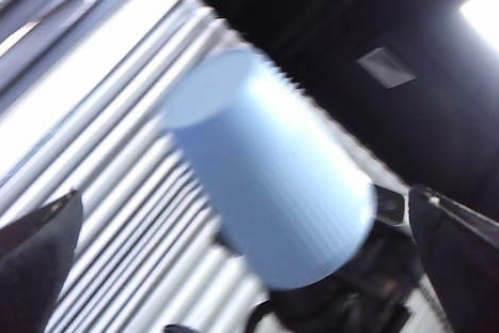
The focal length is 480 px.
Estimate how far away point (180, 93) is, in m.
0.266
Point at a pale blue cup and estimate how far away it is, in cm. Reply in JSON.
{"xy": [294, 201], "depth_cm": 23.1}
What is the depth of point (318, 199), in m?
0.235
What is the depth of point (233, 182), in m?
0.236
